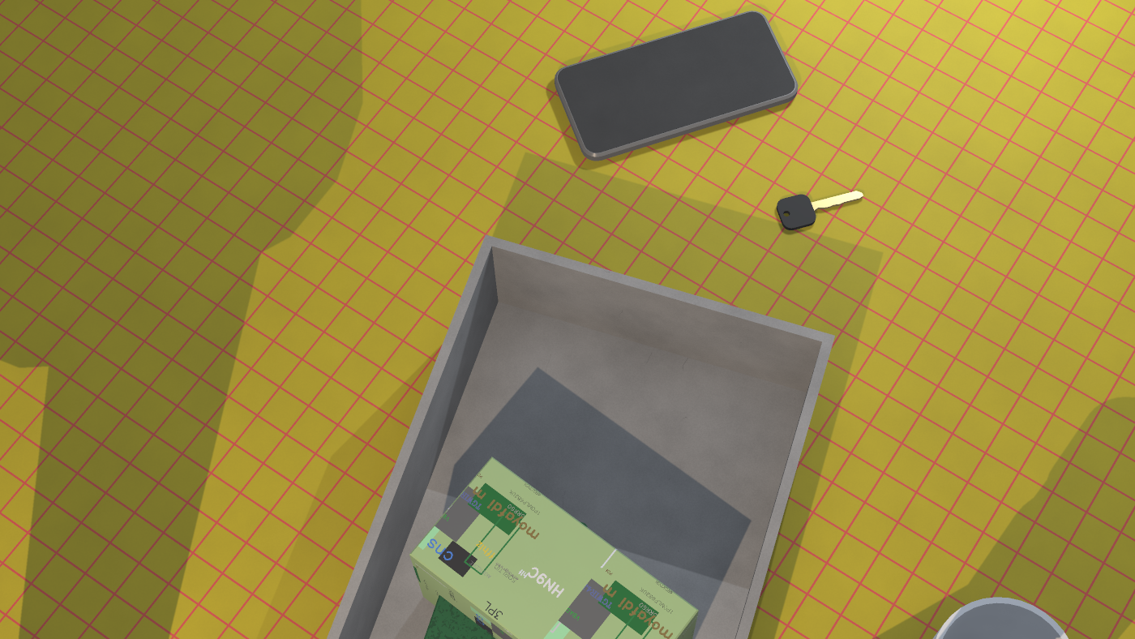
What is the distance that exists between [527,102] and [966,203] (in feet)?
0.913

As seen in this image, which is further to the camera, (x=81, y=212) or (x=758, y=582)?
(x=81, y=212)

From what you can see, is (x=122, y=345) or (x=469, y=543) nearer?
(x=469, y=543)

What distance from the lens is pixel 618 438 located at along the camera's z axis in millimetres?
968

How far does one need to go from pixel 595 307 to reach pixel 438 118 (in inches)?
7.08

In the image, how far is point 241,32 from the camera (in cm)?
109.1

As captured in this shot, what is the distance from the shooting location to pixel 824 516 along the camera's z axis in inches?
37.43

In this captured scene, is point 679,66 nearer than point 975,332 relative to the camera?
No

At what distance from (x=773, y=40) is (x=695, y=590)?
360mm

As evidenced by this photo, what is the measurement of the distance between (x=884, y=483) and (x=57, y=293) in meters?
0.499

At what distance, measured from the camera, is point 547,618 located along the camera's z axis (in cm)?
84.3

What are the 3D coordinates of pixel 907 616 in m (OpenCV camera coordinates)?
(0.186, 0.162, 0.926)

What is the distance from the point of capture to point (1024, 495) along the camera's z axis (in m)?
0.954

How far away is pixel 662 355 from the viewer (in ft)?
3.247

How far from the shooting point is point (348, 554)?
0.945 m

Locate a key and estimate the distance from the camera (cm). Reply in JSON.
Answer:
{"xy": [807, 208], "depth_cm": 102.9}

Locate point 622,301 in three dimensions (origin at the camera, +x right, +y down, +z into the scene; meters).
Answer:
(0.031, -0.010, 0.949)

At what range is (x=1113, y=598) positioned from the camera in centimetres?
92.9
